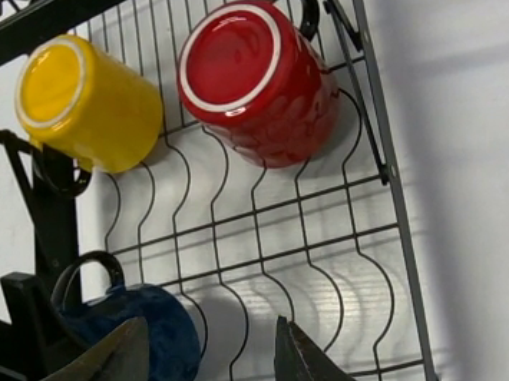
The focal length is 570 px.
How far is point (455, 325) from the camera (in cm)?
36.6
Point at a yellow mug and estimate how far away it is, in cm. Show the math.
Location: (85, 103)
Opposite edges: (24, 66), (152, 148)
Apparent size = √((152 − 24)² + (148 − 66)²) = 152 px
Physical size ≈ 11.6 cm
Depth = focal length × physical size ÷ apparent size = 570 × 11.6 ÷ 152 = 43.5 cm
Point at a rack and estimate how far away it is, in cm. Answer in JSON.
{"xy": [308, 242], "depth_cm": 41.6}
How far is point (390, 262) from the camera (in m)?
0.38
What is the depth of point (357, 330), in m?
0.39
